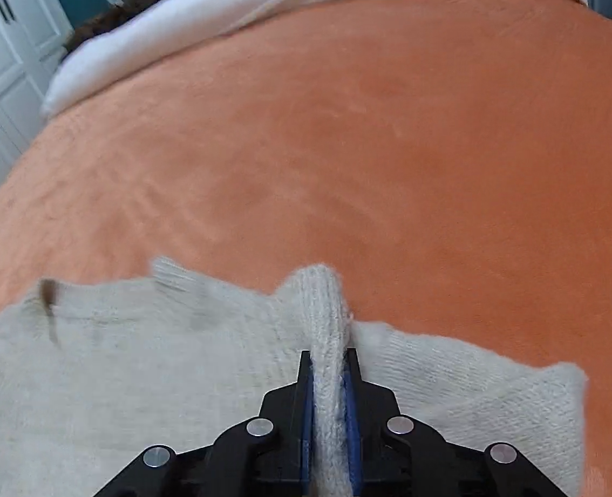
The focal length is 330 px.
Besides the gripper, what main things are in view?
Cream knit garment, orange cover, white bedding, white panelled doors

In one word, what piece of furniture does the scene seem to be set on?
Bed

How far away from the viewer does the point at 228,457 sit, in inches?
It's 2.5 inches away.

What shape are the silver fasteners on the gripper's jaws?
Round, like flat discs

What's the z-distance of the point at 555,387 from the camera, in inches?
That's 3.5 inches.

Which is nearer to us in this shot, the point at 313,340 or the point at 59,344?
The point at 313,340 sits closer.

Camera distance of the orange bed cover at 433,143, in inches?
8.8 inches.

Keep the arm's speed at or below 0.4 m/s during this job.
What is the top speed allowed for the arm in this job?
The arm may move at up to 0.4 m/s.

